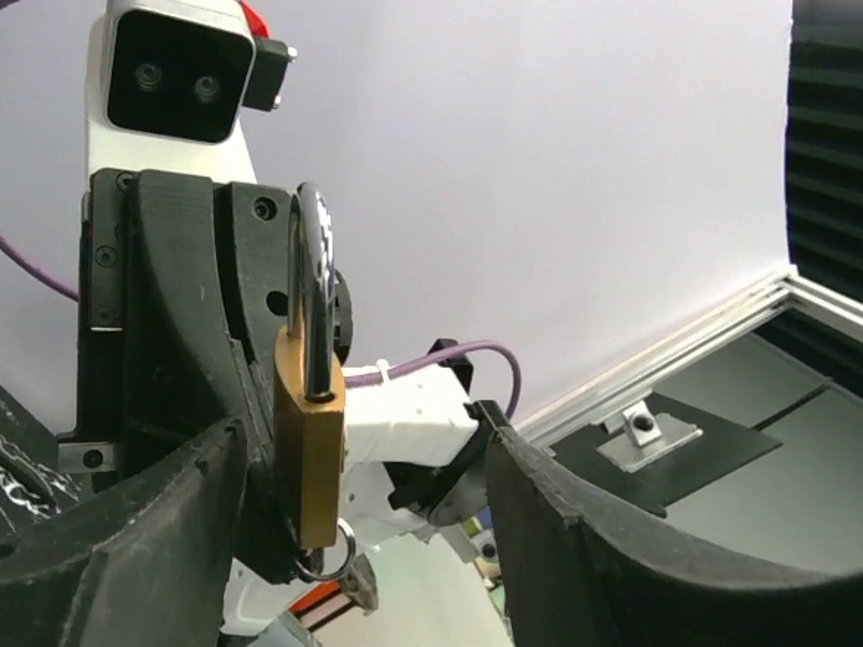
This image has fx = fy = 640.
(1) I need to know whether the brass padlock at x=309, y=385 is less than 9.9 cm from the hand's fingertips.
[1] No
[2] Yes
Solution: [2]
